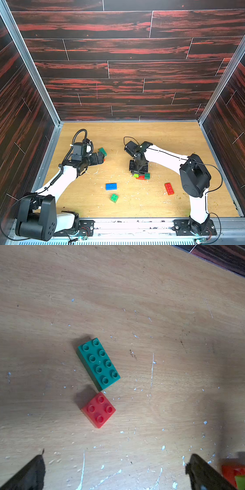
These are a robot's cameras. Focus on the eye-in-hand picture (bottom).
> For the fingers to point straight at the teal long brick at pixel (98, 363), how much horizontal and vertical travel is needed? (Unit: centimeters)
left by 1.9 cm, then up by 1.2 cm
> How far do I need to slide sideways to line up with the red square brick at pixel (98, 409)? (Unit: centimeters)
left by 1.7 cm
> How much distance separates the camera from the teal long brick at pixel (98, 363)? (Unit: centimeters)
20.4 cm
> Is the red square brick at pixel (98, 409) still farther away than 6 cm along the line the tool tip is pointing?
yep
